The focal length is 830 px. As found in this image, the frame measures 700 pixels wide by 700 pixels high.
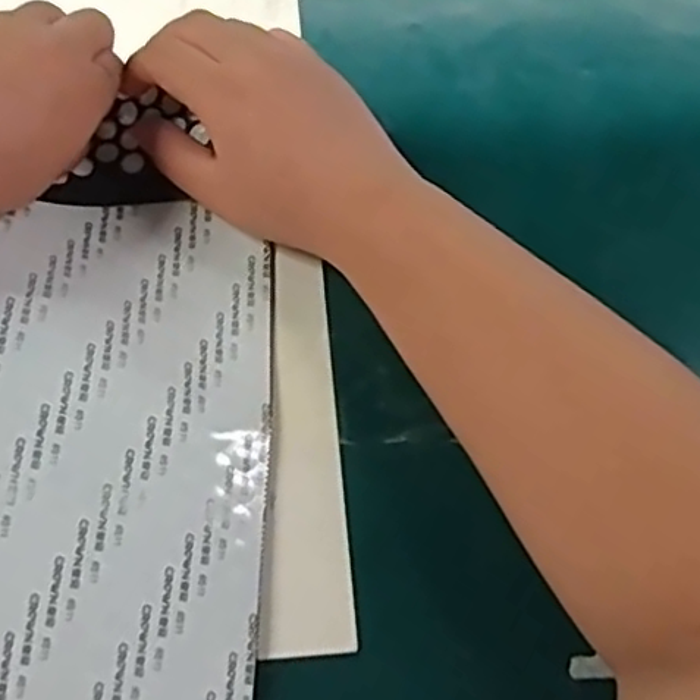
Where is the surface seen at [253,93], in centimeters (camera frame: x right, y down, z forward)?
(-3.6, -9.5, 30.2)

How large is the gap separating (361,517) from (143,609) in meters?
0.085

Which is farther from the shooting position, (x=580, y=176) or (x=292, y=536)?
(x=580, y=176)

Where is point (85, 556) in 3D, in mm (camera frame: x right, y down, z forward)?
(-90, 70, 284)

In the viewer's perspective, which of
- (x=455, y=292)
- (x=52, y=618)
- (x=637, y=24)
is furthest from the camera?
(x=637, y=24)

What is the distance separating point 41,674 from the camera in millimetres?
277

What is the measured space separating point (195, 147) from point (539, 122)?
0.155 metres

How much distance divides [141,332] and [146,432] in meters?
0.041

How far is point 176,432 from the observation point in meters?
0.303

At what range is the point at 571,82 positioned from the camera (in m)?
0.379

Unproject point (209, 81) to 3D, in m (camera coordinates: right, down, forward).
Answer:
(-0.053, -0.102, 0.306)

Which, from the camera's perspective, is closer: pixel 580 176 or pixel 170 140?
pixel 170 140

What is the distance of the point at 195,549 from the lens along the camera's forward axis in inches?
11.66

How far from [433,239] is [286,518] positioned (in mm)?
117

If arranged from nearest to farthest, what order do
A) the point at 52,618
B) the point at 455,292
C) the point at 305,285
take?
the point at 52,618
the point at 455,292
the point at 305,285

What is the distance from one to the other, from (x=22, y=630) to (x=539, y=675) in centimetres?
17.8

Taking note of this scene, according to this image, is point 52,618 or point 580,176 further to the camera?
point 580,176

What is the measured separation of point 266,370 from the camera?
0.327m

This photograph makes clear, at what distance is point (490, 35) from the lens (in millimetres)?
386

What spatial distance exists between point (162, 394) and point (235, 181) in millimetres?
84

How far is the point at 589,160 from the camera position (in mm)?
367

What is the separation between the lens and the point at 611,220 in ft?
1.179

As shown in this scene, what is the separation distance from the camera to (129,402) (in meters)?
0.300
